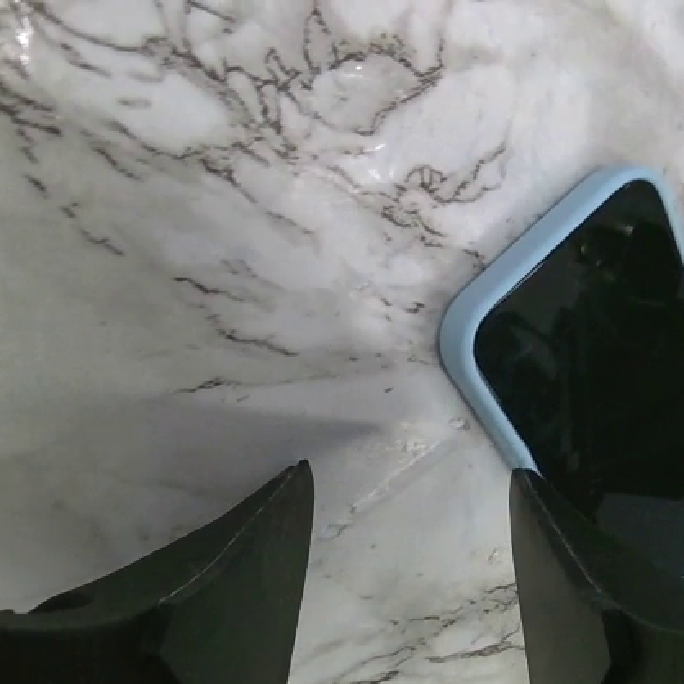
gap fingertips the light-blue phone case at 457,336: 4cm
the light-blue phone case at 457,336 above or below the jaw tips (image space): above
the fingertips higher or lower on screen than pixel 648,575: higher
